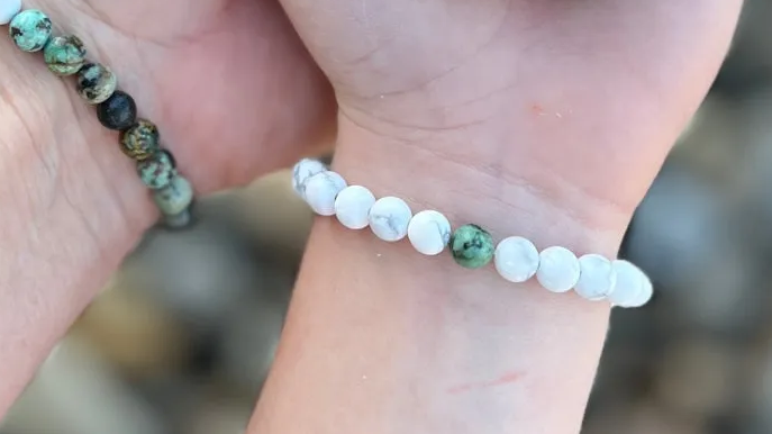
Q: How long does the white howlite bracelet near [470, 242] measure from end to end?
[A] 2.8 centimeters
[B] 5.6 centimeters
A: B
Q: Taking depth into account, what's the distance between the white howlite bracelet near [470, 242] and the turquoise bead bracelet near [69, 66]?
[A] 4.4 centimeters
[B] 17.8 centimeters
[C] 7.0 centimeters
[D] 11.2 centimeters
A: C
